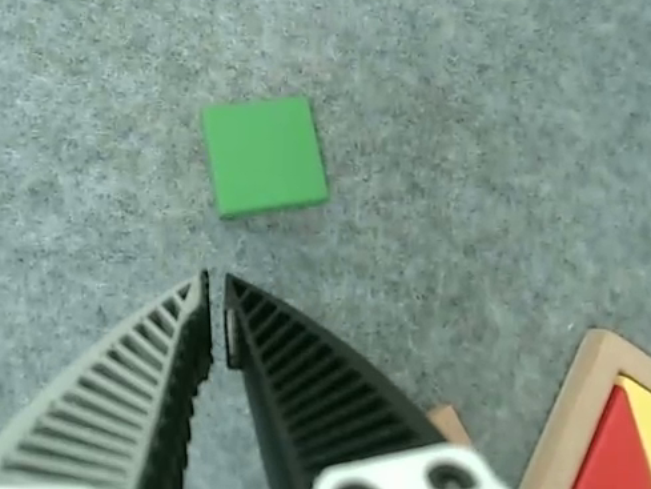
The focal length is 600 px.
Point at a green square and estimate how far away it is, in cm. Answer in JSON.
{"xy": [262, 156], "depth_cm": 17.5}
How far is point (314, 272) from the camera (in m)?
0.183
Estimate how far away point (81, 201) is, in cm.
17.0
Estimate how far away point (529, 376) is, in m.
0.192
